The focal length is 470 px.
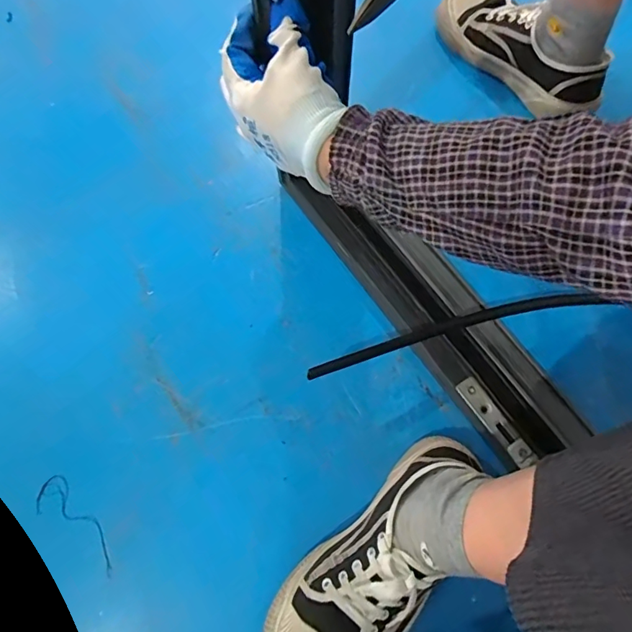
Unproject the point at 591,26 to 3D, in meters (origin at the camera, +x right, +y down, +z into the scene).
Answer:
(0.292, -0.307, 0.493)

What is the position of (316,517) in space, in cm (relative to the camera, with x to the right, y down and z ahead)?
(0.1, 19.3, 44.6)

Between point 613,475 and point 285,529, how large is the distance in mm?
305

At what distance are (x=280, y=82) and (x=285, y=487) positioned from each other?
0.356 meters

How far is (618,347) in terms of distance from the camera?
49.5 centimetres

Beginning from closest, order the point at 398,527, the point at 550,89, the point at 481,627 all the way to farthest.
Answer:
the point at 398,527
the point at 481,627
the point at 550,89

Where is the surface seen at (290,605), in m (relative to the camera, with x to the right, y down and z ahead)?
(-0.021, 0.247, 0.397)

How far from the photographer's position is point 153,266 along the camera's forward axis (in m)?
0.537

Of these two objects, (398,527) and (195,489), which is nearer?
(398,527)

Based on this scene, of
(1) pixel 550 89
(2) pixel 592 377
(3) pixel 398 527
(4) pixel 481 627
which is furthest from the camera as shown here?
(1) pixel 550 89

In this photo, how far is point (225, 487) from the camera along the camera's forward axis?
0.456 m

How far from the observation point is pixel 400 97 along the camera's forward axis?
2.106ft

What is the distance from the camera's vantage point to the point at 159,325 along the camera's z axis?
0.502 metres

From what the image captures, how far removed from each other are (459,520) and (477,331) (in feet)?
0.742

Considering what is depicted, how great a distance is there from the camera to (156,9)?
162.1 cm

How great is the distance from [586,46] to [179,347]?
558mm

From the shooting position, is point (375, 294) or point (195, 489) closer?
point (195, 489)

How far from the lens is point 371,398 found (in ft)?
1.602

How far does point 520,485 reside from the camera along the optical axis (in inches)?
11.70

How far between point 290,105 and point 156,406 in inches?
12.58

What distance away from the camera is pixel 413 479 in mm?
400

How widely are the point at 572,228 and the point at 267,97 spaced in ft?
0.701

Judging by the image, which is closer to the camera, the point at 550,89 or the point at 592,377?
the point at 592,377
